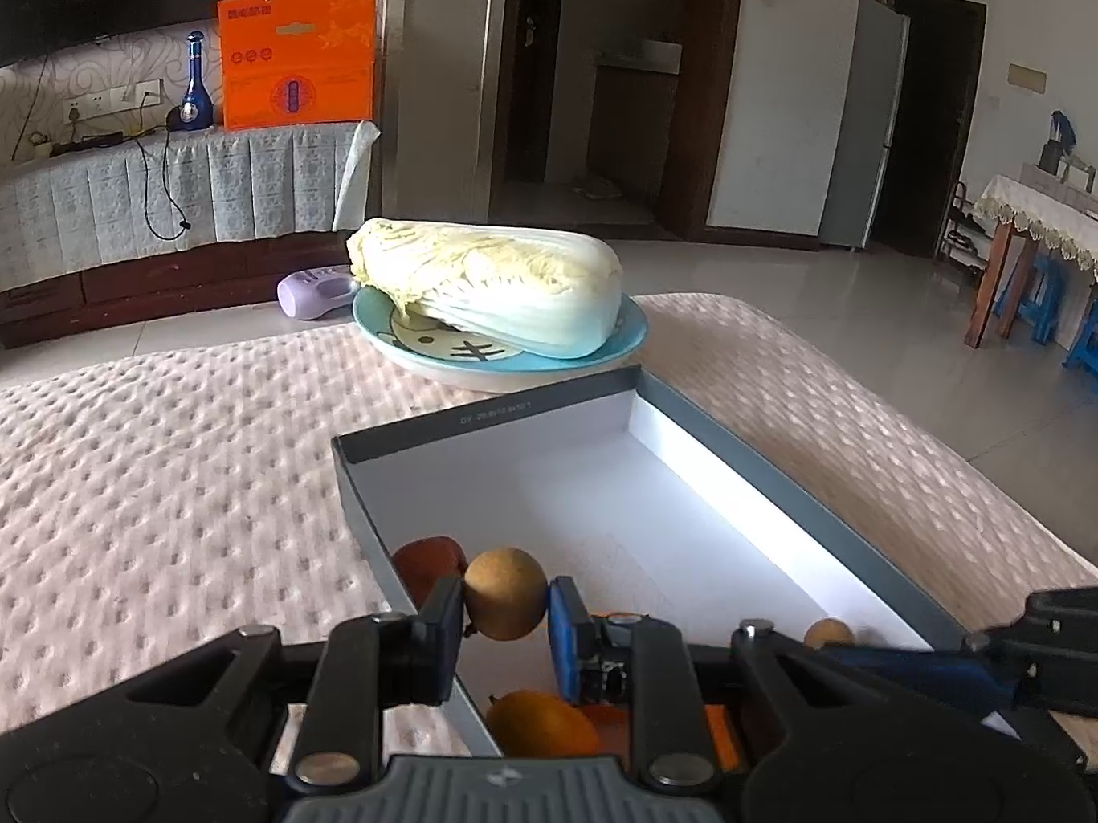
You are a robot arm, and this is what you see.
Which is the more faraway one, the shallow grey-rimmed white cardboard box or the small round tan-brown fruit? -> shallow grey-rimmed white cardboard box
Do you know how wide the pale napa cabbage is? Give it in cm. Just the number. -> 7.5
Which of the pale napa cabbage or the pink dimpled quilted cover is the shorter distance from the camera? -> pink dimpled quilted cover
